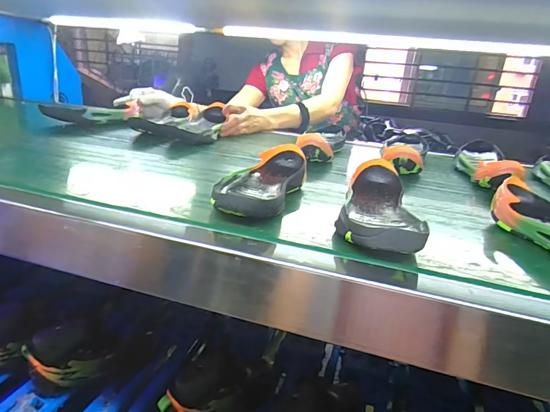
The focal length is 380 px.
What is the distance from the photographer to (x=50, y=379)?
0.673 meters

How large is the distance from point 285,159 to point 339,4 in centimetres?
104.4

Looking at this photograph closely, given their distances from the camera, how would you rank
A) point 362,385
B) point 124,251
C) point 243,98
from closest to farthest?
1. point 362,385
2. point 124,251
3. point 243,98

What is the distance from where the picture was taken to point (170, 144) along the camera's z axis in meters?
0.851

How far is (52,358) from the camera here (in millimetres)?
675

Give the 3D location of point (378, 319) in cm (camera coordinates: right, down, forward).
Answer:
(20.5, 22.7, 76.3)

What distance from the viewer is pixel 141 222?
429 millimetres

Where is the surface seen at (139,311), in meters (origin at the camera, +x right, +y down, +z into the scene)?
(-0.308, 0.241, 0.866)

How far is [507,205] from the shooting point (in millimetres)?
508

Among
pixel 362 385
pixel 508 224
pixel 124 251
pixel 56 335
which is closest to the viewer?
pixel 508 224

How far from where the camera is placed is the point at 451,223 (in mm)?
520

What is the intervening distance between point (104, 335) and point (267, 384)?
332mm

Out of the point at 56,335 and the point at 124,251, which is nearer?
the point at 56,335

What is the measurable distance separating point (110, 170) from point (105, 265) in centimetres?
41.4

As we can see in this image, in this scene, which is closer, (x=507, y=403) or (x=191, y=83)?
(x=507, y=403)

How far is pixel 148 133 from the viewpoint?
86.4 cm

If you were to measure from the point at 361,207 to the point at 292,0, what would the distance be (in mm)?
1263

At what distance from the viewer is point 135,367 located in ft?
2.610

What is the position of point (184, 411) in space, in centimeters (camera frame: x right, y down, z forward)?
(-14.4, 32.6, 60.8)

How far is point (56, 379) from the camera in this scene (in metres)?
0.676

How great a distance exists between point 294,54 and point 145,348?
1057 mm

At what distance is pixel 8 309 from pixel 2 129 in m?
0.903

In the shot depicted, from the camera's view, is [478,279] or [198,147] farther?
[198,147]
